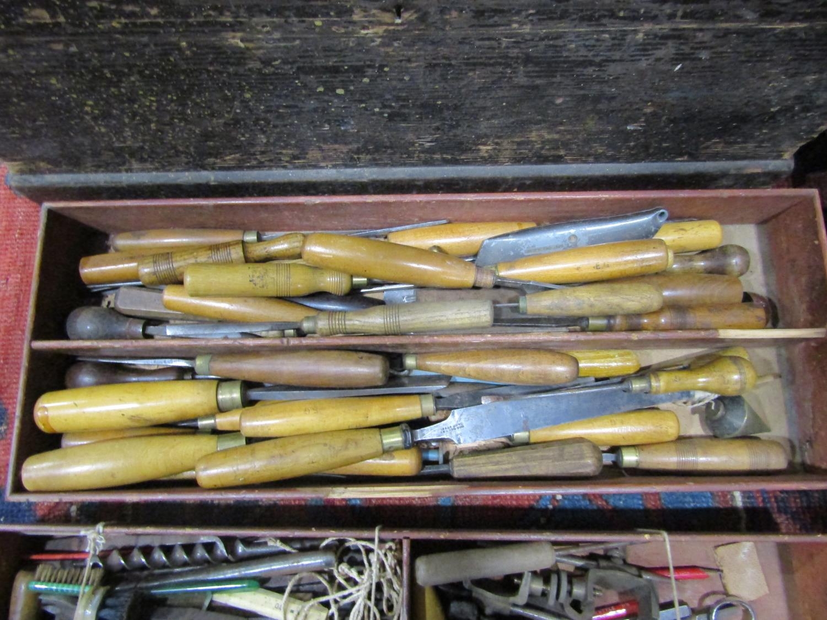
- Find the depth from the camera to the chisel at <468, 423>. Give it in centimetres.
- 46.2 centimetres
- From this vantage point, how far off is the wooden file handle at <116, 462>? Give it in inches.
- 17.7 inches
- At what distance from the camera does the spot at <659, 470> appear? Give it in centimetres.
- 47.9 centimetres
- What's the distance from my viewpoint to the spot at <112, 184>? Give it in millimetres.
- 501 millimetres
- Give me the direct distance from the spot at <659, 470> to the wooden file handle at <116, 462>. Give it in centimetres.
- 34.8 centimetres
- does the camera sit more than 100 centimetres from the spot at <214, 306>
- nope
